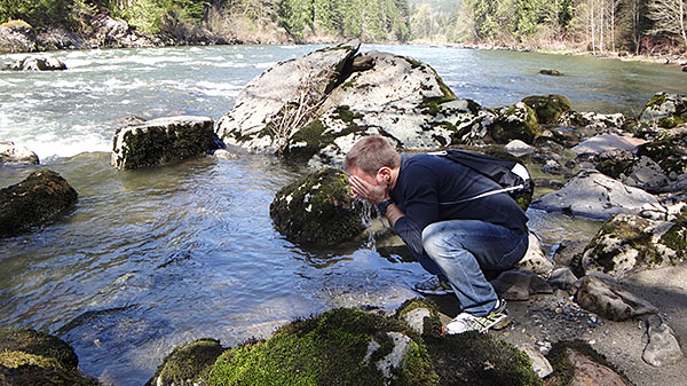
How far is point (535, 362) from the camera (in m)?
2.771
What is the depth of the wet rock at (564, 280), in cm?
387.1
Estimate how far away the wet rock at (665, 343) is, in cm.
286.5
